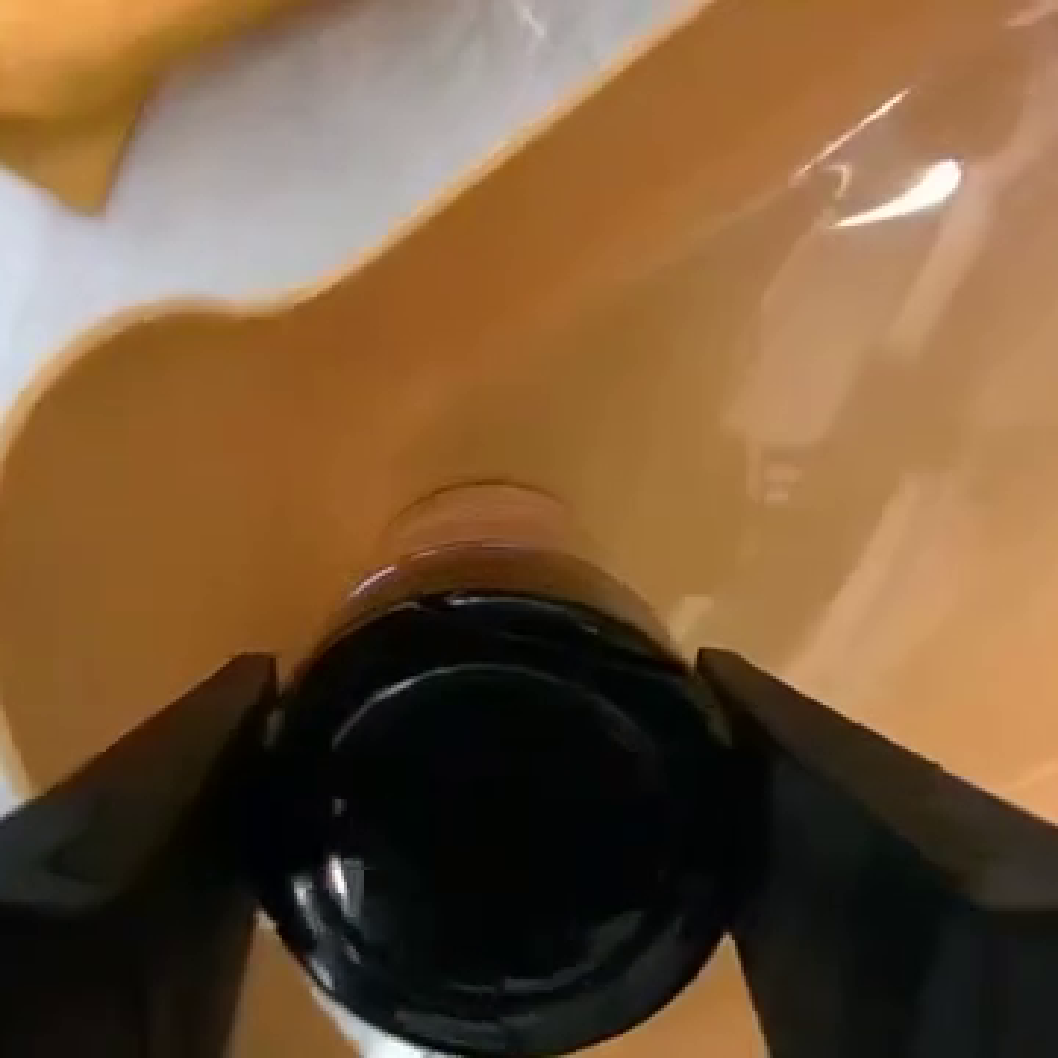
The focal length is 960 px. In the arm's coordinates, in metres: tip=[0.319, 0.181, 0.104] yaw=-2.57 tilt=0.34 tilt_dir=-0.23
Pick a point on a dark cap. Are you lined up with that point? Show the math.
Dark cap: pixel (483, 771)
Going straight down, the gripper lands at: (482, 703)
Gap right in the image ≈ 0.004 m
Gap up in the image ≈ 0.001 m
Image right, in the arm's axes = (cos(yaw), sin(yaw)) = (cos(-2.57), sin(-2.57)) = (-0.841, -0.541)
Image up, in the arm's axes = (-sin(yaw), cos(yaw)) = (0.541, -0.841)
Move = gap right × image right + gap up × image up = 0.004 × (-0.841, -0.541) + 0.001 × (0.541, -0.841) = (-0.003, -0.003) m
New position = tip + move = (0.319, 0.181) + (-0.003, -0.003) = (0.316, 0.178) m
Distance to move = √((-0.003)² + (-0.003)²) = 0.004 m
Lined up (within 0.02 m)? 0.004 < 0.02, so yes
